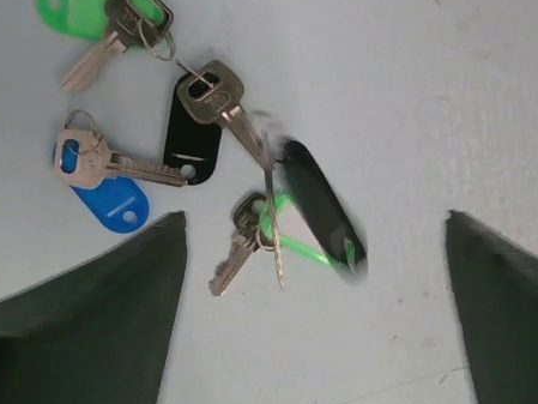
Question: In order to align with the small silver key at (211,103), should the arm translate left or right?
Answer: The small silver key at (211,103)? left.

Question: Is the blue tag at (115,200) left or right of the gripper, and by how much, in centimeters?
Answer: About 8.5 cm to the left, I think.

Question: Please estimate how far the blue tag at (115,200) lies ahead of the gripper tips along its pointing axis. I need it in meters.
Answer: The blue tag at (115,200) is 0.044 m ahead.

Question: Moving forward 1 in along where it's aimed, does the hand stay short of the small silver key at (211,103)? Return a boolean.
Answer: true

